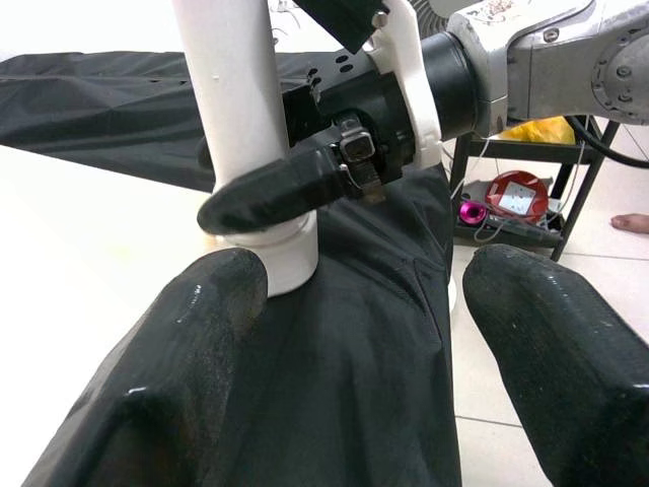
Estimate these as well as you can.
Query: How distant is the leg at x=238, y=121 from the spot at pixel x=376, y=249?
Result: 111 mm
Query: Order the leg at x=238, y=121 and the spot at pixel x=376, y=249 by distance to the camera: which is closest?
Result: The leg at x=238, y=121
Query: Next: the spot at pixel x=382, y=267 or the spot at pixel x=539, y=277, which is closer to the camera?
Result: The spot at pixel x=539, y=277
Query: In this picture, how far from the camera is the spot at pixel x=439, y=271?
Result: 235 mm
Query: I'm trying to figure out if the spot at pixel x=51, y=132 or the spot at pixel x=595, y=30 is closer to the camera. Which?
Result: The spot at pixel x=595, y=30
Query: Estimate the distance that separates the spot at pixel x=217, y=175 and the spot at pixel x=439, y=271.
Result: 131 mm
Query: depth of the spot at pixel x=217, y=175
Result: 184 mm
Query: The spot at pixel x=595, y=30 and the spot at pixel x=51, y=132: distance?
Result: 388 mm
